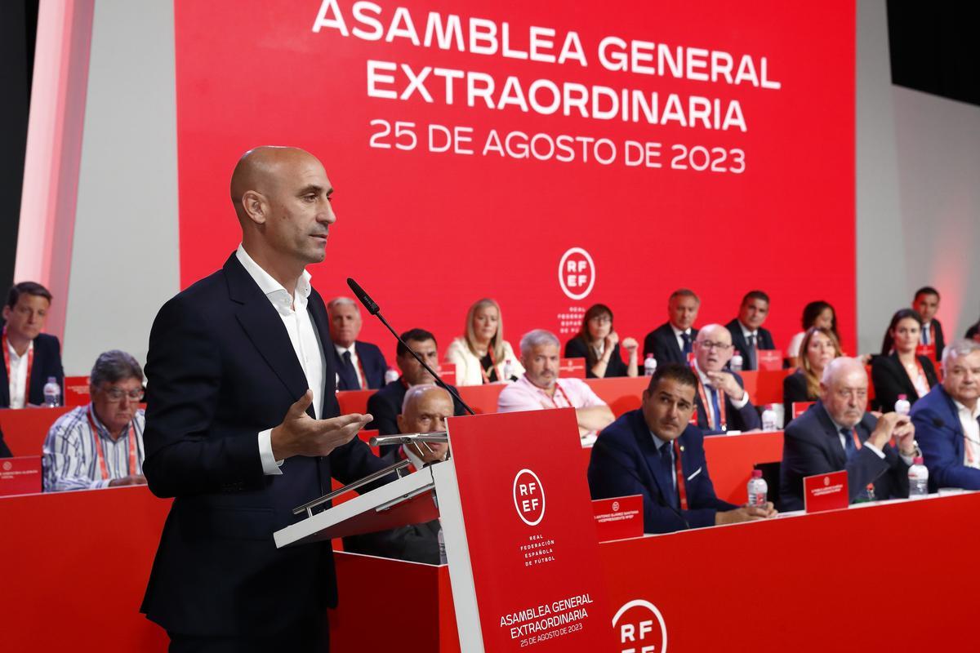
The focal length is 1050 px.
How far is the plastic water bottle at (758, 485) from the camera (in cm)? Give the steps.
Edge pixels: (757, 469), (757, 506)
Physical size ~ 13.7 cm
Size in pixels = 506 - 469 = 37 px
Depth = focal length * physical size / size in pixels = 1050 * 13.7 / 37 = 388.8 cm
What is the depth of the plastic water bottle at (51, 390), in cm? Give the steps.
Edge pixels: (52, 376), (51, 407)
Physical size ~ 16.9 cm
Size in pixels = sqrt((52 - 51)**2 + (407 - 376)**2) = 31 px
Depth = focal length * physical size / size in pixels = 1050 * 16.9 / 31 = 572.4 cm
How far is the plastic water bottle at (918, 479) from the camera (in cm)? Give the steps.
Edge pixels: (918, 455), (918, 497)
Physical size ~ 15.6 cm
Size in pixels = 497 - 455 = 42 px
Depth = focal length * physical size / size in pixels = 1050 * 15.6 / 42 = 390.0 cm
